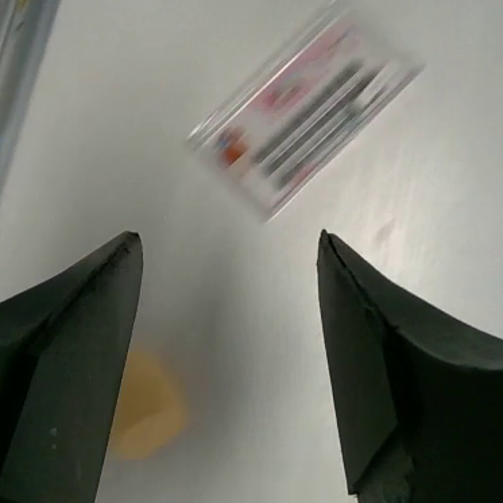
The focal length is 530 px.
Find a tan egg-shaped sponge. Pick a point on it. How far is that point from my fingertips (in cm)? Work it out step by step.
Where the fingertips would meet: pixel (228, 246), depth: about 14.9 cm
Tan egg-shaped sponge: pixel (144, 402), depth: about 25.0 cm
Forward = object depth - fingertip depth = 25.0 - 14.9 = 10.1 cm
Right of the fingertips: about -4.4 cm
Down from the fingertips: about 8.6 cm
Straight-line distance = sqrt(forward^2 + right^2 + down^2) = sqrt(10.1^2 + (-4.4)^2 + 8.6^2) = 14.0 cm
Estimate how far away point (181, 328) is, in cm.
27.8
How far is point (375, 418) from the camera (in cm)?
8.5
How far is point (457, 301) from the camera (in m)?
0.277
